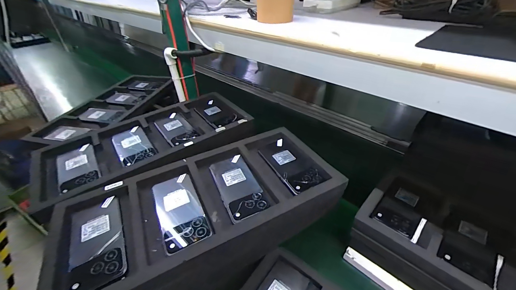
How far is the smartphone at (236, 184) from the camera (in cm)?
44.3
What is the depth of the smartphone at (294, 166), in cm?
47.8
